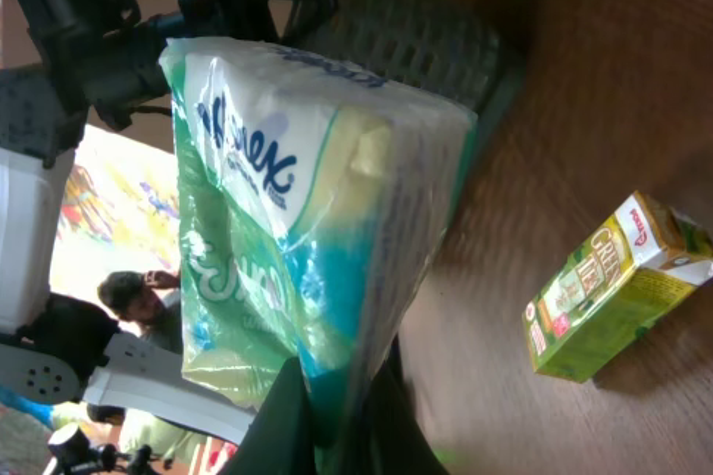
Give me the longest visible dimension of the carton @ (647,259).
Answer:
approximately 13.8 centimeters
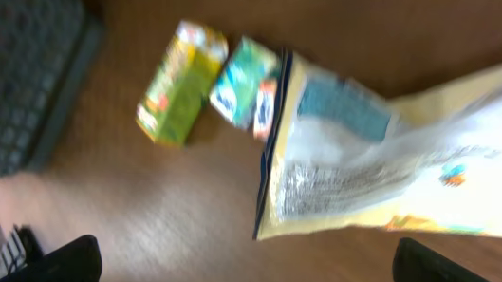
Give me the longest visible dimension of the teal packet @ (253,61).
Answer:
approximately 7.7 centimeters
